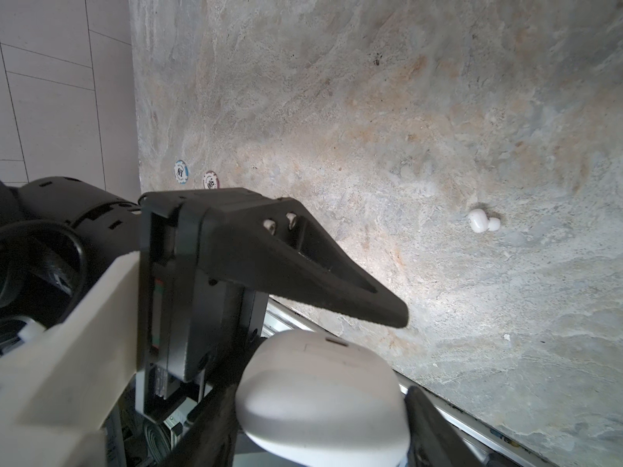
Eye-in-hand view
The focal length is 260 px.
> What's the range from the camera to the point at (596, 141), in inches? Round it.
8 in
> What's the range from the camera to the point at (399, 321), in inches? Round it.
4 in
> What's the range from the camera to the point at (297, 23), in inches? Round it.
13 in
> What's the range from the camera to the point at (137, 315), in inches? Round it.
4 in
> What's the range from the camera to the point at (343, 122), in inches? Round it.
13 in
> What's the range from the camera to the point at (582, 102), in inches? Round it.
8 in
